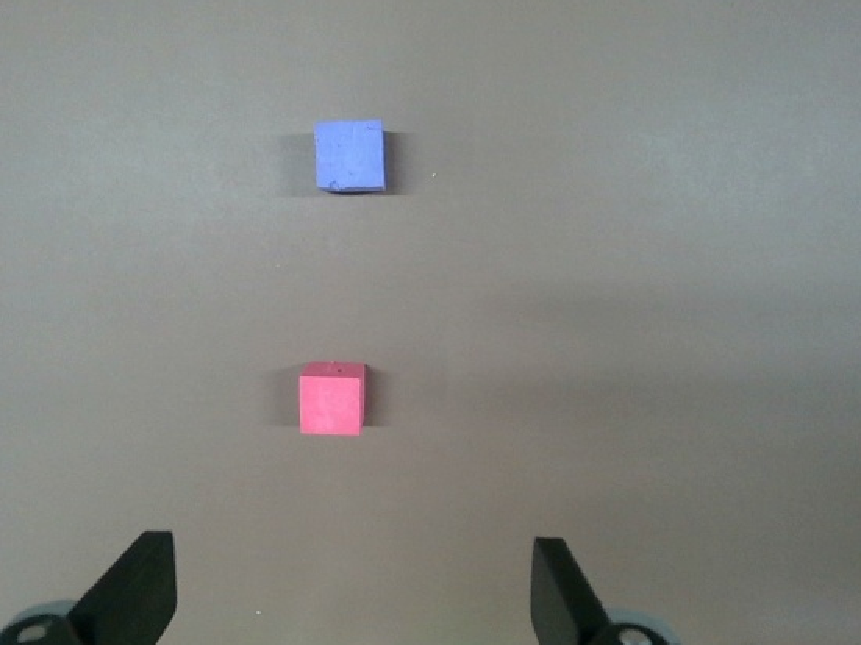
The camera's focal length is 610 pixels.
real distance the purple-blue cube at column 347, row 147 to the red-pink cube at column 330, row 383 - 22.2 centimeters
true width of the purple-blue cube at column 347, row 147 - 6.1 centimeters
